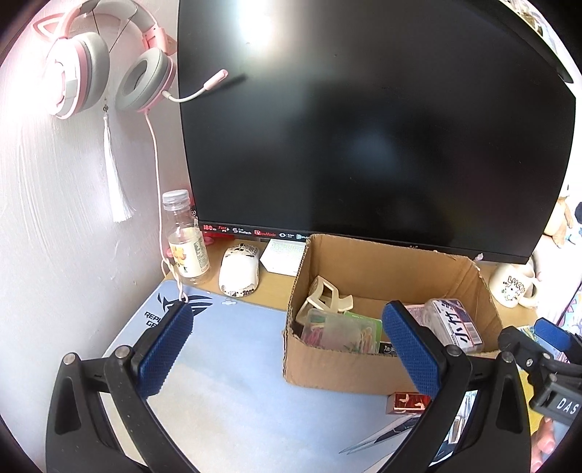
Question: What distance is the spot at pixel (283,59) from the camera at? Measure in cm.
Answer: Its depth is about 16.7 centimetres.

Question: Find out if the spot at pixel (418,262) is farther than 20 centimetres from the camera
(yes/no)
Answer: Yes.

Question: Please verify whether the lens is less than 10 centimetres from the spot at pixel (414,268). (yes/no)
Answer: No.

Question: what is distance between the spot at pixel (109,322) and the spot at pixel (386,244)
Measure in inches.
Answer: roughly 16.6 inches

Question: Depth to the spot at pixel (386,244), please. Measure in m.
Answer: Its depth is about 0.260 metres.

